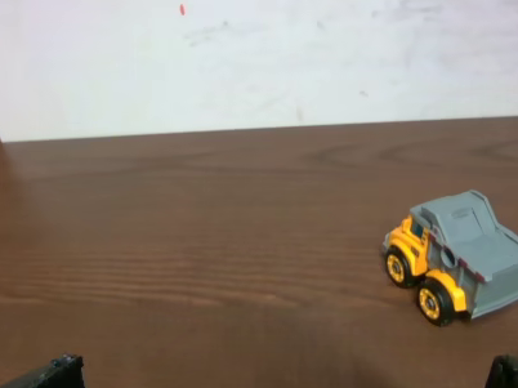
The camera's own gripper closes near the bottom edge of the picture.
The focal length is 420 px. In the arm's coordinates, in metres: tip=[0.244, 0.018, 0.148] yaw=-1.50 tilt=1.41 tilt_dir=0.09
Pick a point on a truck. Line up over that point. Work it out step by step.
Truck: pixel (459, 255)
Going straight down, the gripper lands: below the picture
Error right in the picture: about 0.108 m
Error up in the picture: about 0.149 m
Picture right, in the arm's axes = (cos(yaw), sin(yaw)) = (cos(-1.50), sin(-1.50)) = (0.071, -0.997)
Picture up, in the arm's axes = (-sin(yaw), cos(yaw)) = (0.997, 0.071)
Move = error right * picture right + error up * picture up = 0.108 * (0.071, -0.997) + 0.149 * (0.997, 0.071) = (0.156, -0.097) m
New position = tip + move = (0.244, 0.018) + (0.156, -0.097) = (0.400, -0.079) m
Distance to move = sqrt(0.156^2 + (-0.097)^2) = 0.184 m
Lined up before moving (within 0.02 m)? 0.184 >= 0.02, so no
